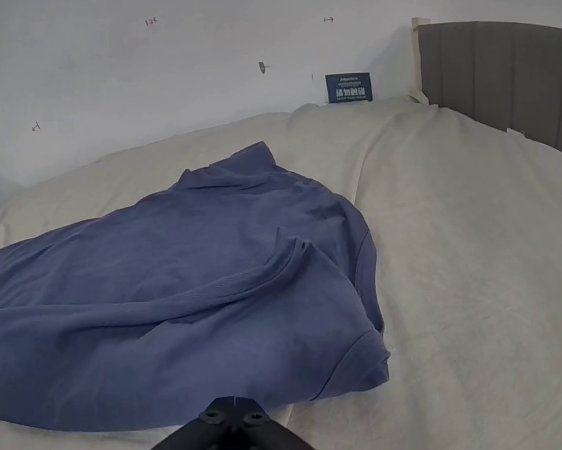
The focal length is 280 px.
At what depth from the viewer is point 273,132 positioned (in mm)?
680

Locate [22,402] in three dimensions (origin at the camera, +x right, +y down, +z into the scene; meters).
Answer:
(-0.208, 0.137, 0.127)

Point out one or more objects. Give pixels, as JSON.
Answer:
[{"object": "grey headboard", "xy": [518, 103]}]

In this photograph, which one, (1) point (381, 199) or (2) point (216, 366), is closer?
(2) point (216, 366)

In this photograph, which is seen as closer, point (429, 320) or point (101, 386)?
point (101, 386)

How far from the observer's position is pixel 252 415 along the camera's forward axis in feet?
0.260

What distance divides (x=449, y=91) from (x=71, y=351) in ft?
3.526

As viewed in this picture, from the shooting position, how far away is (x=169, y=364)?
0.155 m

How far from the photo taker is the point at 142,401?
5.37 inches

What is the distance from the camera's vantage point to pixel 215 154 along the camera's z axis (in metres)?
0.595

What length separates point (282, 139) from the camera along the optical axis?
1.995 feet

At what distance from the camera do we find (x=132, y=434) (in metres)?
0.129

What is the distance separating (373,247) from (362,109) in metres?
0.694

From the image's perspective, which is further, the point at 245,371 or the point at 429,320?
the point at 429,320

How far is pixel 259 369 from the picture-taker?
0.146 metres

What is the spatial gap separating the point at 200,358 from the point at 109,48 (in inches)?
45.67

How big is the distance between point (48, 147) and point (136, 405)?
1.314m

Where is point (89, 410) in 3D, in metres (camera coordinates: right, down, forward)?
(-0.128, 0.123, 0.130)
